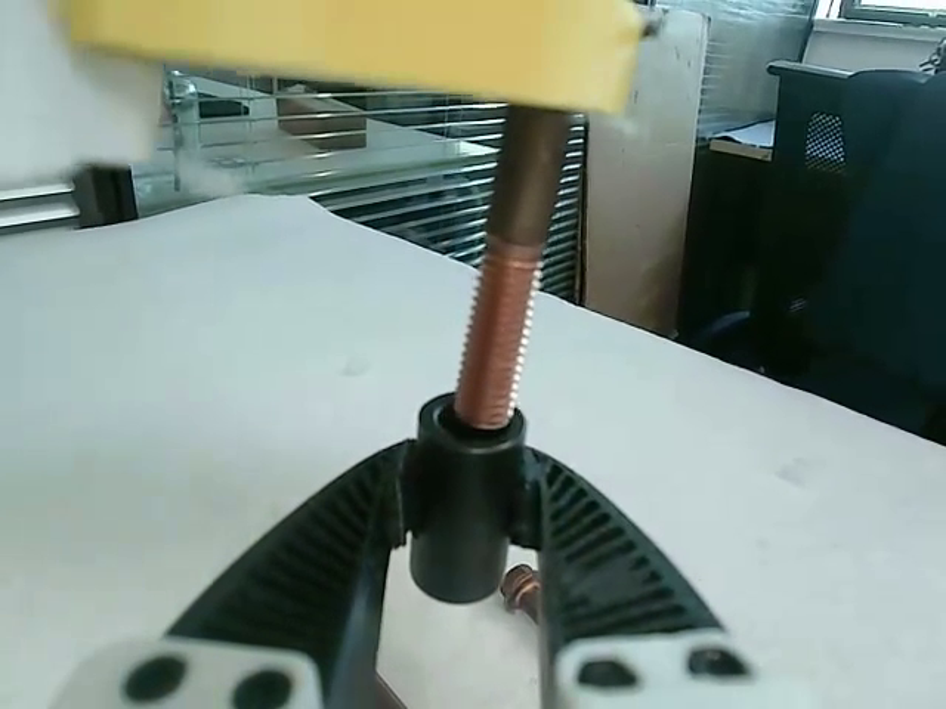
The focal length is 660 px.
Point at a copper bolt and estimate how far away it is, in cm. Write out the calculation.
Position in the image: (521, 587)
Opposite edges: (519, 609), (521, 565)
Apparent size = √((521 − 519)² + (609 − 565)²) = 44 px
Physical size ≈ 1.6 cm
Distance = focal length × physical size / apparent size = 660 × 1.6 / 44 = 24.0 cm
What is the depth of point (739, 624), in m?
0.268
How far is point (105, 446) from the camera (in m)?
0.338
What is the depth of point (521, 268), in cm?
11.1
